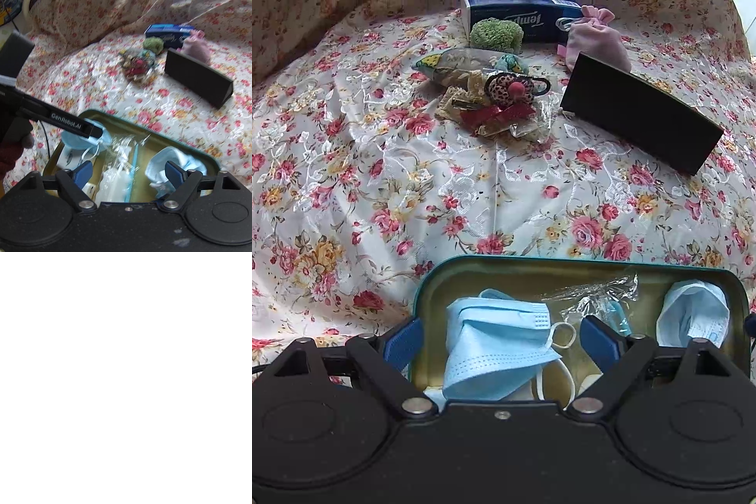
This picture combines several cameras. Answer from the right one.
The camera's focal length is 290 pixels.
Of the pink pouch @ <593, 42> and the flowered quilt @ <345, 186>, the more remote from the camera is the pink pouch.
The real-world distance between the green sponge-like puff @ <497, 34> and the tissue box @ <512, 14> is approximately 6.5 centimeters.
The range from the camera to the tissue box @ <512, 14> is 27.7 centimeters.
